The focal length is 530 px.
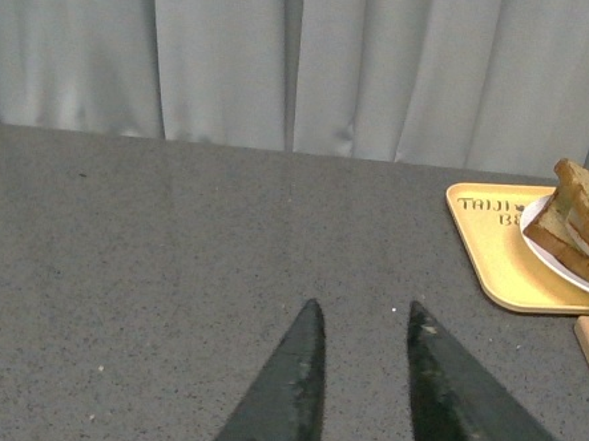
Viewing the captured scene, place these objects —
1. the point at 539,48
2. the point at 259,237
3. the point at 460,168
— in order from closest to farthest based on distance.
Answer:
1. the point at 259,237
2. the point at 539,48
3. the point at 460,168

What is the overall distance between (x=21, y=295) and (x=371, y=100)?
1.517 ft

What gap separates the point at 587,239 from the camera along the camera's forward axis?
486 mm

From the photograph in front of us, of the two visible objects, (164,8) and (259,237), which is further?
(164,8)

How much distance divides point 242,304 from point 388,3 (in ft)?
1.298

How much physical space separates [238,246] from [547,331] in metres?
0.308

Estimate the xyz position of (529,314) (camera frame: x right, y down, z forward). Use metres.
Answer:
(0.220, 0.088, 0.488)

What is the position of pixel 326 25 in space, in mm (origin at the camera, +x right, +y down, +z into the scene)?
(39, -234, 635)

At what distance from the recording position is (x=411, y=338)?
0.095m

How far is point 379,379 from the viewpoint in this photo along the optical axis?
415 millimetres

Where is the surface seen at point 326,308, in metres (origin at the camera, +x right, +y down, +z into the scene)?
(0.029, 0.080, 0.481)

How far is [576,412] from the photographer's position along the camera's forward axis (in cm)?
39.6

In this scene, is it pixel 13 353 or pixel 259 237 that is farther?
pixel 259 237

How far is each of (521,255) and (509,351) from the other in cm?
15.1

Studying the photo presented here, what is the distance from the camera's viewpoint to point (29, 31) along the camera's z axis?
0.713 m

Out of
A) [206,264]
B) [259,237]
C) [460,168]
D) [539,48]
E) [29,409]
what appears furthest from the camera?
[460,168]

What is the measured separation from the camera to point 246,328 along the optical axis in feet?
1.495

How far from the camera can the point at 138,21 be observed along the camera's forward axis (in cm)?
68.1

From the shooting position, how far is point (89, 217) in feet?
1.950

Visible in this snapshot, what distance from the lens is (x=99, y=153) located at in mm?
727

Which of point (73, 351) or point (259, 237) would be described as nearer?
point (73, 351)

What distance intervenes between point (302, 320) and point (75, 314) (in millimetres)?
425

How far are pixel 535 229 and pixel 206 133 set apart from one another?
1.468 feet
